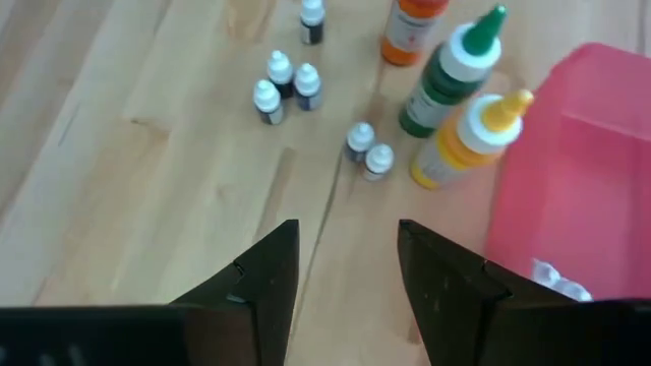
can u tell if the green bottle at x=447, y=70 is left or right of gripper right
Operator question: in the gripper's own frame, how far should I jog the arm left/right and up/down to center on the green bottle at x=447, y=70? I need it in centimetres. right 6 cm, up 5 cm
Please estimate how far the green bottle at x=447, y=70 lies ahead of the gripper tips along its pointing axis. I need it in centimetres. approx. 9 cm
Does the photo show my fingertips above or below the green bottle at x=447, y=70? below
